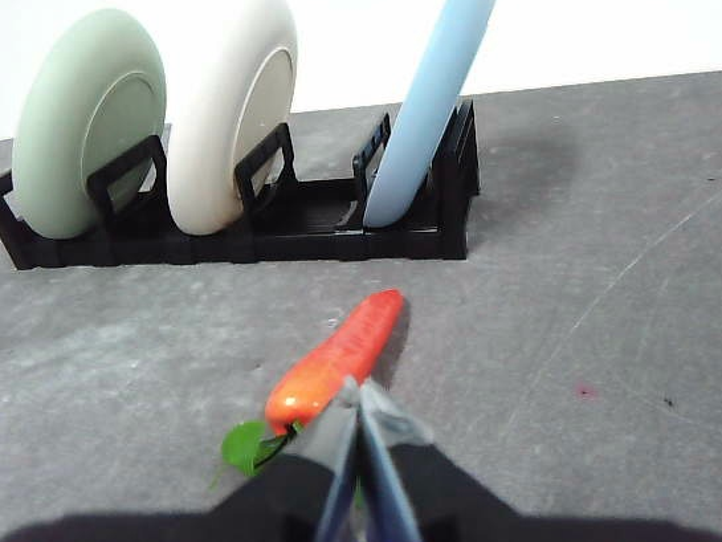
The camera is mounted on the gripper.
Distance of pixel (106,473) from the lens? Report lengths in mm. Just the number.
302

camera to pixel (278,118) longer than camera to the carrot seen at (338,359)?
yep

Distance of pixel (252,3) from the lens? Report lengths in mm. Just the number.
398

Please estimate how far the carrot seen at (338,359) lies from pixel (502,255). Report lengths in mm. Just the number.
169

